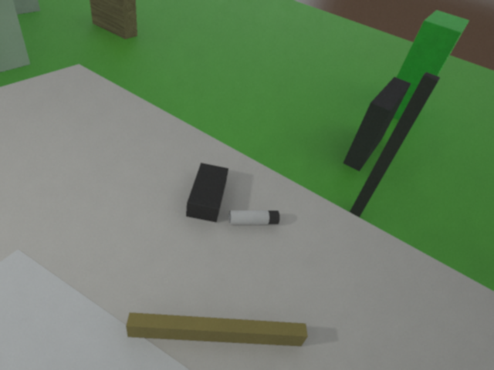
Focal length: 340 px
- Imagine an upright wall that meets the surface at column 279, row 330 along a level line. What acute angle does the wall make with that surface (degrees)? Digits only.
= 90
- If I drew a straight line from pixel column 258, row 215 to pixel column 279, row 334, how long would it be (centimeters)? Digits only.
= 12.0
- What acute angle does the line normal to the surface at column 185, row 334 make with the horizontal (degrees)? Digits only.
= 0
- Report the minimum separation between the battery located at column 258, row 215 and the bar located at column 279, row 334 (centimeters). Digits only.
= 10.2
